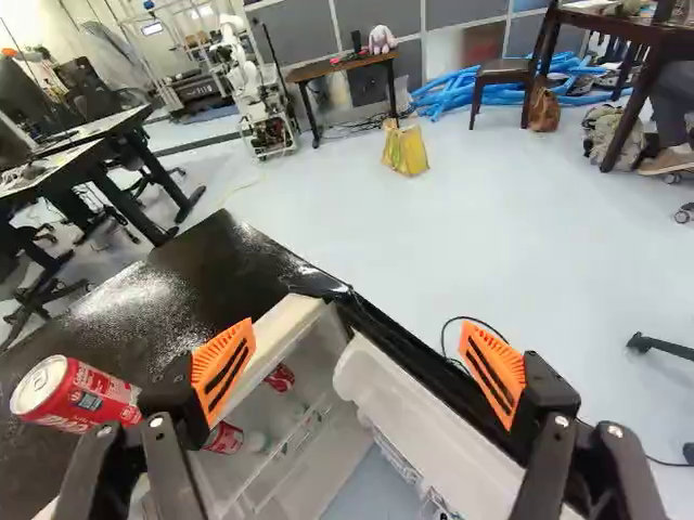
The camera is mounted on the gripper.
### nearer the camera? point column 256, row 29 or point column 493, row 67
Point column 493, row 67.

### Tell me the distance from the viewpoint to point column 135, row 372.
0.34 metres.

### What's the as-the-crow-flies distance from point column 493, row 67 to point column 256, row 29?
2.29 metres.

